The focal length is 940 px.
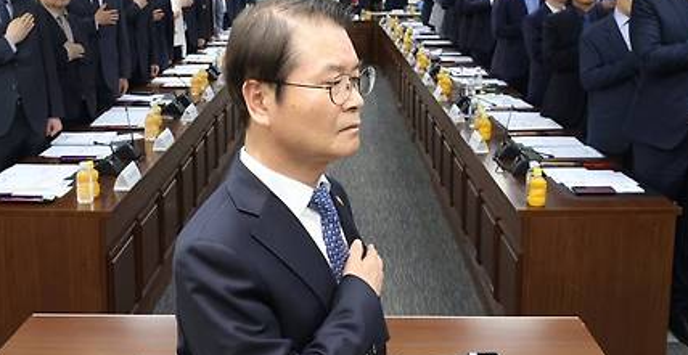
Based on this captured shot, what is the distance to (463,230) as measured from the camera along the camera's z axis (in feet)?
15.8

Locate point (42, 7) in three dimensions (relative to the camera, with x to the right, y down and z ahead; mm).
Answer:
(-1493, -844, 4650)

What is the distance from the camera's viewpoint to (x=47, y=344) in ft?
6.33

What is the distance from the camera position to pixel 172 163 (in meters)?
4.44

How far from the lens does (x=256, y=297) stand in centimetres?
106

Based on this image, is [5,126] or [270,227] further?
[5,126]

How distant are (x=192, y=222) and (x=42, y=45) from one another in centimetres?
364

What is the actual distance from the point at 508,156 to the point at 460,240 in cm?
116

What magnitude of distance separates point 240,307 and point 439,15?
39.8 feet

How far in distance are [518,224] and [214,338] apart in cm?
236

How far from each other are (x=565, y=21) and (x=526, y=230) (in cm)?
205

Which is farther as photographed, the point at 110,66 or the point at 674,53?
the point at 110,66

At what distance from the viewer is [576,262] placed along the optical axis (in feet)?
10.7

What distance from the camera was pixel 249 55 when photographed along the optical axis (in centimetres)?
111

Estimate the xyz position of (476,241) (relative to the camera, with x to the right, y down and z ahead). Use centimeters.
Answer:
(60, 29, 432)

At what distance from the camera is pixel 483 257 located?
13.6ft

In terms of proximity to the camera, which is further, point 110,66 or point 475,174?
point 110,66

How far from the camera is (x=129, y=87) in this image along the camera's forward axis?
21.7 ft

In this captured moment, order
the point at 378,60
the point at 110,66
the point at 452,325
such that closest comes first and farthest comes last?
1. the point at 452,325
2. the point at 110,66
3. the point at 378,60

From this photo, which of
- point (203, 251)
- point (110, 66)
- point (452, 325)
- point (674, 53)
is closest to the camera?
point (203, 251)

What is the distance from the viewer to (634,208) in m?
3.21

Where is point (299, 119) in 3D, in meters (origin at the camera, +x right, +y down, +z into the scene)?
(-0.05, -0.07, 1.10)

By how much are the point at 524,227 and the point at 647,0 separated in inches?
39.4
